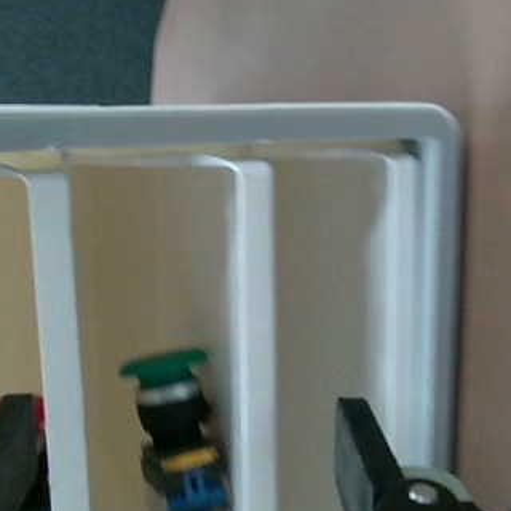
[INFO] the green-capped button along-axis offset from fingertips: 4.0 inches.
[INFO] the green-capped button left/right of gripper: Left.
